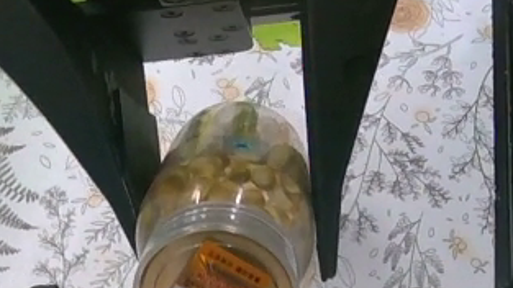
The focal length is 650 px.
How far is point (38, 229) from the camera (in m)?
0.402
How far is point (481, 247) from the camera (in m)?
0.372
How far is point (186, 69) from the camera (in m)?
0.458
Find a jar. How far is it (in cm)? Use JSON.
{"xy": [225, 228], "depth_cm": 14.8}
